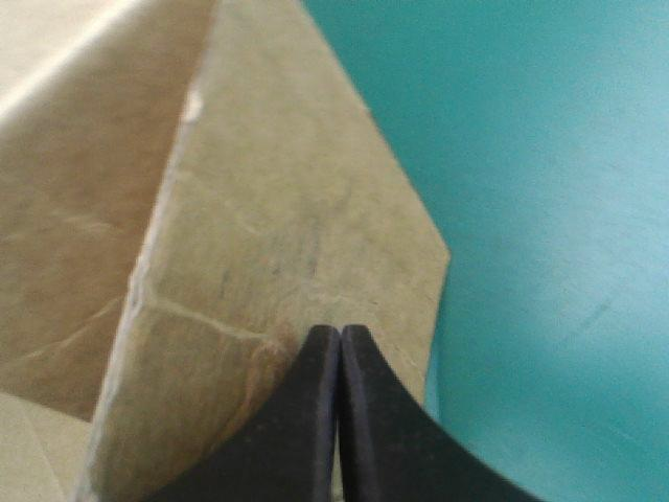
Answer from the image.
Please compute the straight-line distance between the spot at pixel (521, 59) and the spot at pixel (618, 203). I need it in centimeters.
8.2 cm
If I'm looking through this camera, how far away is the spot at pixel (530, 334)? I need it in centimeters.
22.4 cm
Estimate how far from the lens the spot at pixel (485, 456) is. I need it in centimeters.
22.3 cm
what is distance between the spot at pixel (530, 334) and the spot at pixel (485, 456)
I need it in centimeters.
5.6 cm
Find the distance between the spot at pixel (606, 103) and the camera. I need it in centimeters.
22.7 cm
Depth reading at the spot at pixel (479, 309)? I need it in centimeters.
23.6 cm
